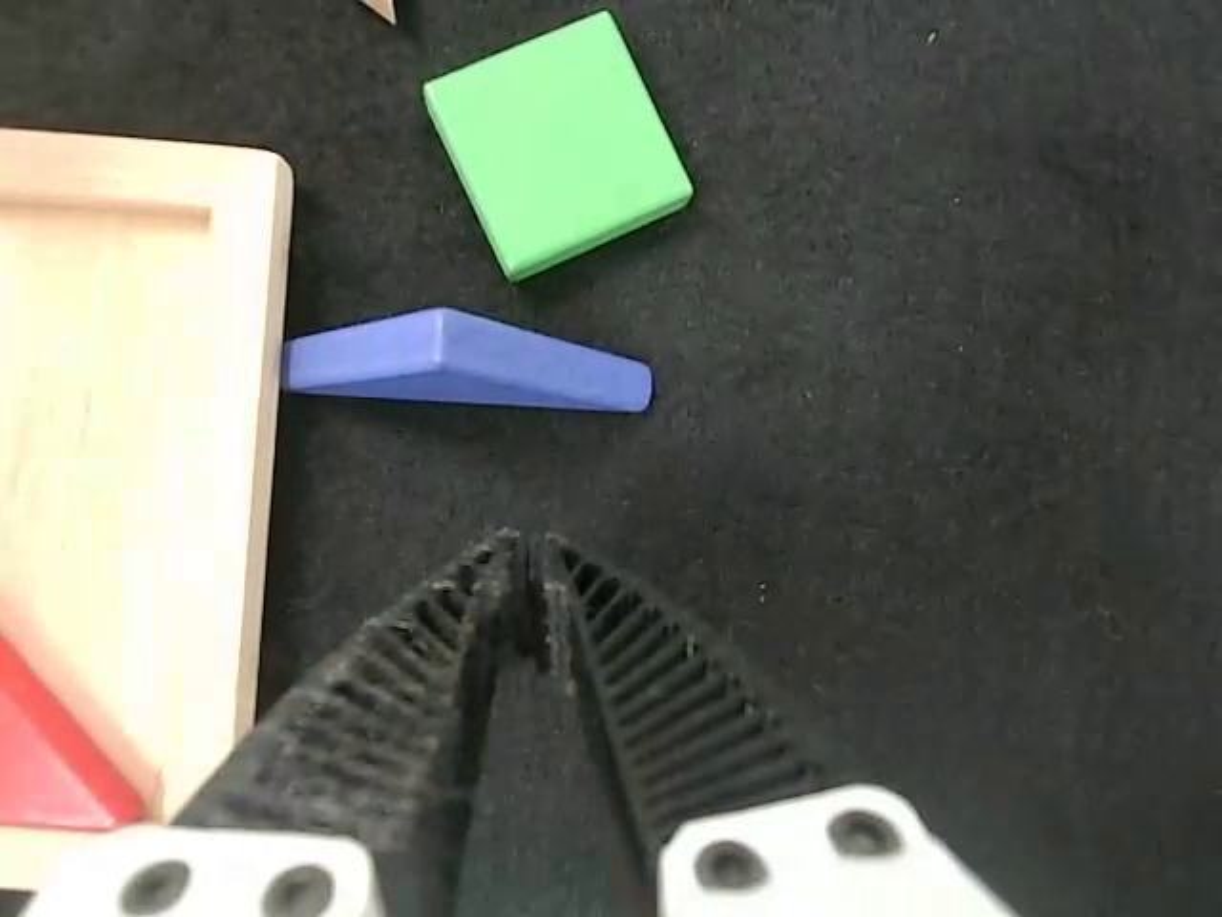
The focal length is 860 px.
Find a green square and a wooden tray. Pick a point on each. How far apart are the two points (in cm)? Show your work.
Green square: pixel (548, 125), depth ~ 15.1 cm
Wooden tray: pixel (142, 247), depth ~ 15.3 cm
Offset in the image plane ~ 7.5 cm
Depth offset = 15.3 - 15.1 = 0.2 cm
Distance = sqrt(offset in the image plane**2 + depth offset**2) = sqrt(7.5**2 + 0.2**2) = 7.5 cm
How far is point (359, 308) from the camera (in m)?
0.158
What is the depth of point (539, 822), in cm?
15.5
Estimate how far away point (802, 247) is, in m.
0.164
